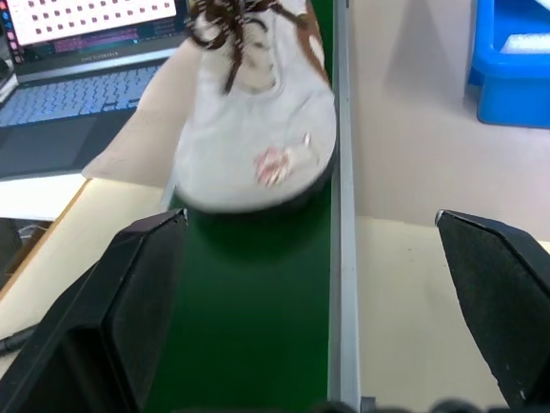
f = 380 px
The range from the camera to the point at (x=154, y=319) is 8 cm.
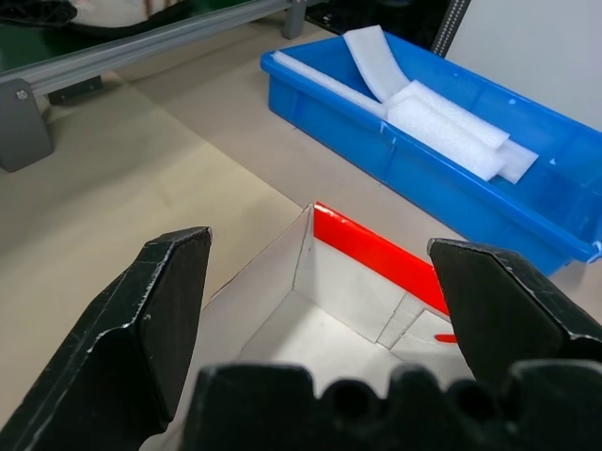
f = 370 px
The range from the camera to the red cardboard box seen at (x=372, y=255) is 20 cm.
